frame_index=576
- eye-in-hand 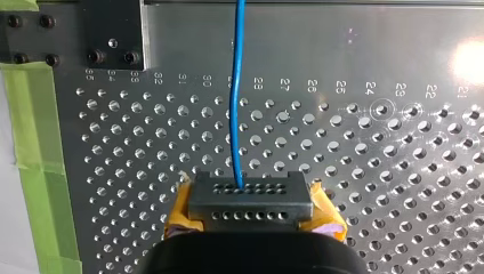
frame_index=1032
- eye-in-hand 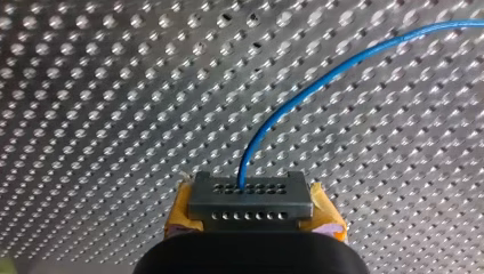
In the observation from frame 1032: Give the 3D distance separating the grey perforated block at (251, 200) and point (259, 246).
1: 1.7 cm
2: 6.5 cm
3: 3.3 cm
3
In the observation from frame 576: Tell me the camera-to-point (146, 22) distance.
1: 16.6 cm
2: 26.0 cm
2
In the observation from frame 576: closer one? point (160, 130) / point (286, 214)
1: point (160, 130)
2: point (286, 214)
2
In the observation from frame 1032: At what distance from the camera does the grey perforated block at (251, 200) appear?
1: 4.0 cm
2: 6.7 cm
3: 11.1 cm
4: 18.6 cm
3
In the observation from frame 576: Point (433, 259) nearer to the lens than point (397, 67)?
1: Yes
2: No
2
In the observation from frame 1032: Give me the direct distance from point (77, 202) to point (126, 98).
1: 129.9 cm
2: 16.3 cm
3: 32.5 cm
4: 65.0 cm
2
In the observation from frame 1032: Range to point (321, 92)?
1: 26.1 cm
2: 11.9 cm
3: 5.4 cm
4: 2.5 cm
1
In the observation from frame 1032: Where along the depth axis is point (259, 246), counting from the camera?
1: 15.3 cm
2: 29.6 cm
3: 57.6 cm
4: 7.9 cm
4
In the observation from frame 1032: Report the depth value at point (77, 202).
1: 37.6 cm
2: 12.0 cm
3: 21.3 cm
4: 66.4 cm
1
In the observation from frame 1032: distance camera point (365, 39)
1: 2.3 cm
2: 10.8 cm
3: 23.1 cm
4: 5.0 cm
3
